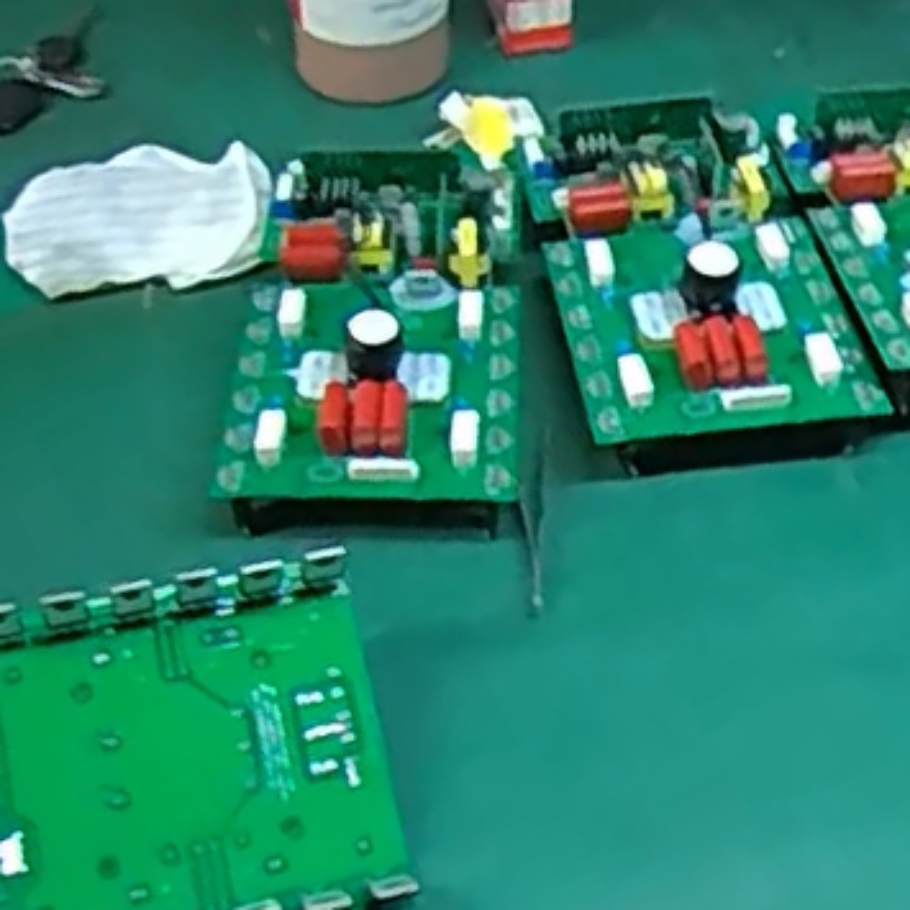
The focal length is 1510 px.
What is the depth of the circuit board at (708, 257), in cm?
69.1
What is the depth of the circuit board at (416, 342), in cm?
67.9
